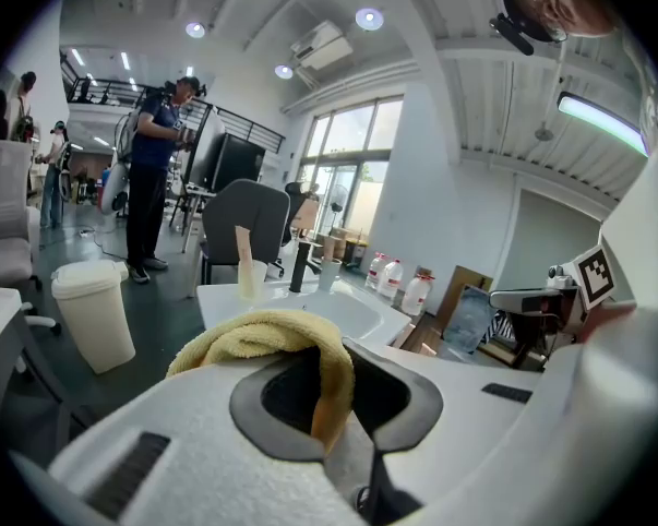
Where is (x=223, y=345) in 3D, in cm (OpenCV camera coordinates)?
(-5.1, 4.0, 6.7)

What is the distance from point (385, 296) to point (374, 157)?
3128 mm

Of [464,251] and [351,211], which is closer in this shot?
[464,251]

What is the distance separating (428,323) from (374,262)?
1.193 meters

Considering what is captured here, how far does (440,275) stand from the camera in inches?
95.61

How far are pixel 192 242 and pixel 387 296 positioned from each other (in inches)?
112.86

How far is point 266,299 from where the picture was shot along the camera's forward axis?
46.4cm

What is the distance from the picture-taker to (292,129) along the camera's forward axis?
16.084 feet

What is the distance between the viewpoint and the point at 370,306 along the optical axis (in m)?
0.623

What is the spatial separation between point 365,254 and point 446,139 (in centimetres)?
243.1

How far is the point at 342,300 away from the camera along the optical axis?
0.639m

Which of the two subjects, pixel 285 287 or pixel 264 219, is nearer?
pixel 285 287

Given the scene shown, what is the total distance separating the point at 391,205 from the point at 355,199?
1.045 meters

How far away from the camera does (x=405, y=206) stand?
279.1cm

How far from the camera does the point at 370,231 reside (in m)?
3.256

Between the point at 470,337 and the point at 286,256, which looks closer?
the point at 470,337

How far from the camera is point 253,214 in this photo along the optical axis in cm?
70.9

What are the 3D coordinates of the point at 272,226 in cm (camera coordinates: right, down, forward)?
(-29.2, -18.8, 81.1)

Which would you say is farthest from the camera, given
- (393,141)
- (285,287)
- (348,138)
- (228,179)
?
(348,138)

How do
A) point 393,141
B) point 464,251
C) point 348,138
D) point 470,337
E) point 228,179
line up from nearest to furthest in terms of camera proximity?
point 228,179 < point 470,337 < point 464,251 < point 393,141 < point 348,138

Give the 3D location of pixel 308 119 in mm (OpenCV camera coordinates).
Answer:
(-685, -4884, 4493)

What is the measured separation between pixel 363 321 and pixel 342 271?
2.337 meters

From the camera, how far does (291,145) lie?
16.135 feet
